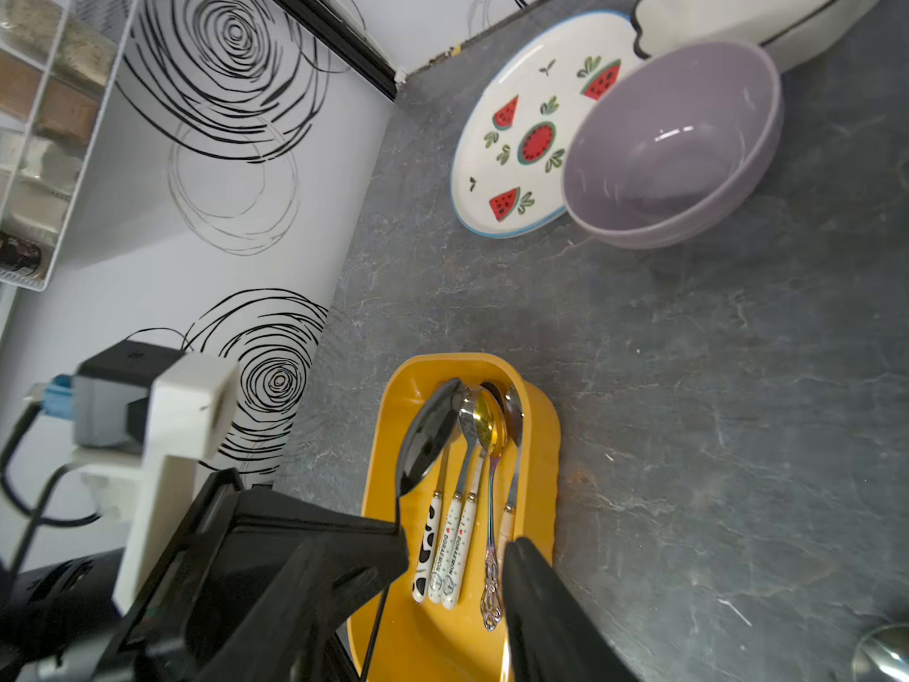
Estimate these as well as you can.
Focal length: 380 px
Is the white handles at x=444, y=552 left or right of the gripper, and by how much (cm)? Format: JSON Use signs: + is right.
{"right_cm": 2.4}

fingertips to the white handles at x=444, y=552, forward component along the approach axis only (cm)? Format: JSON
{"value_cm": 15.5}

